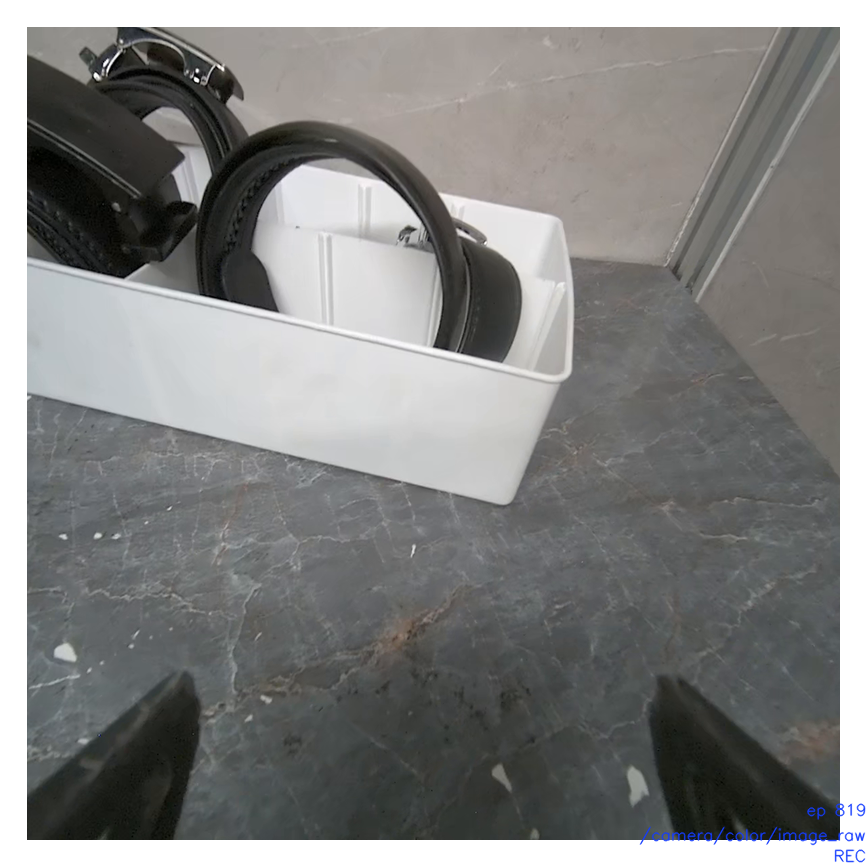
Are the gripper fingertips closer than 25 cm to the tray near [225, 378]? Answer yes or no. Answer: yes
